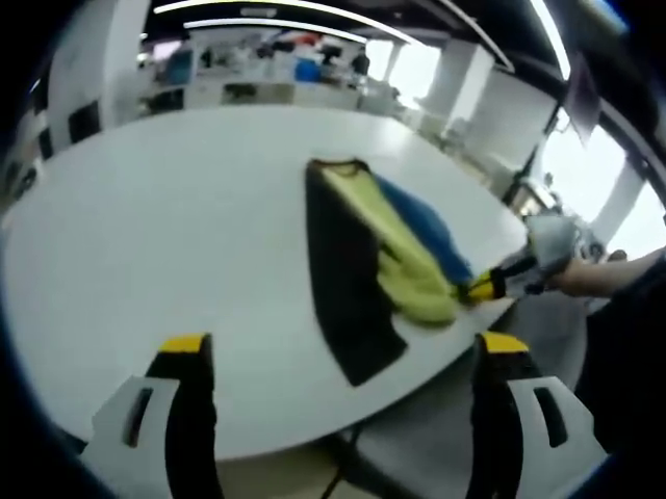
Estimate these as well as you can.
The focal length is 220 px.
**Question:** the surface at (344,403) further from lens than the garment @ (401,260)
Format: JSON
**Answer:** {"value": false}

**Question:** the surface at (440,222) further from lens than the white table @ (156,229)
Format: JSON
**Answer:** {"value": true}

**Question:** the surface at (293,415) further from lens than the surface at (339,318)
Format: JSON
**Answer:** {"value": false}

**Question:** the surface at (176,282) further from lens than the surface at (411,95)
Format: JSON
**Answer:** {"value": false}

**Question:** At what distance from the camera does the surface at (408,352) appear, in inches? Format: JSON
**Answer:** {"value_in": 9.8}

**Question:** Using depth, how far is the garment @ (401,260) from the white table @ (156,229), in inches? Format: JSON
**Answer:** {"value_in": 15.8}

